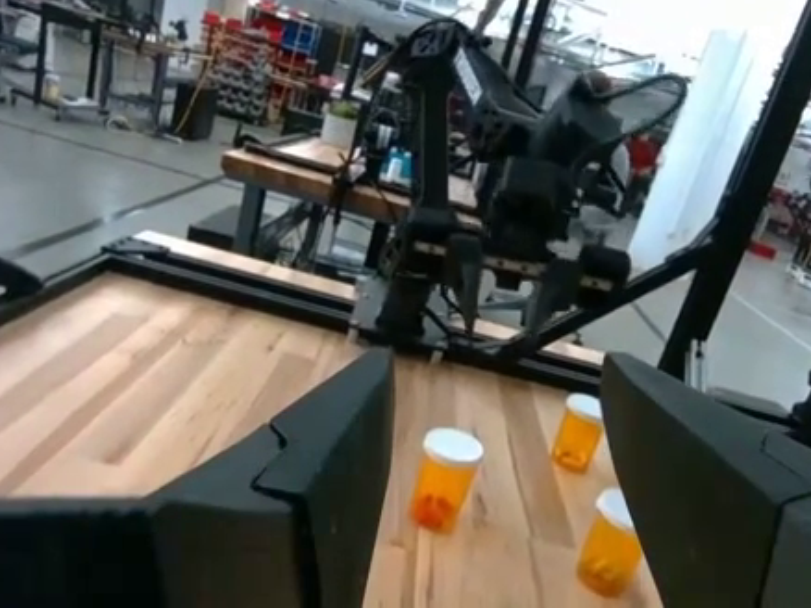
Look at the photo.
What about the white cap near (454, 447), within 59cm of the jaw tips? yes
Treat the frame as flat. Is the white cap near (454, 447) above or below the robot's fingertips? below
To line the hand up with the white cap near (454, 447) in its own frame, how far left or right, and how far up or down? left 0.9cm / down 22.2cm
